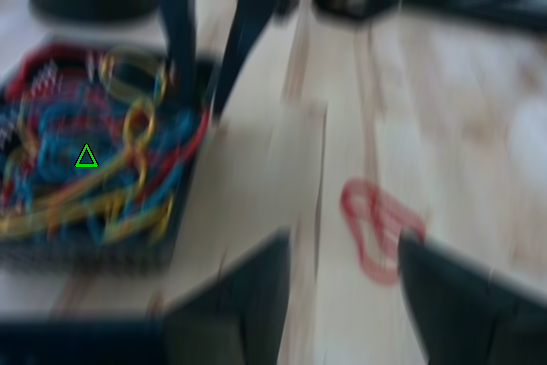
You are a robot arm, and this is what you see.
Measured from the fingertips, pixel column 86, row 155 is 140 millimeters away.
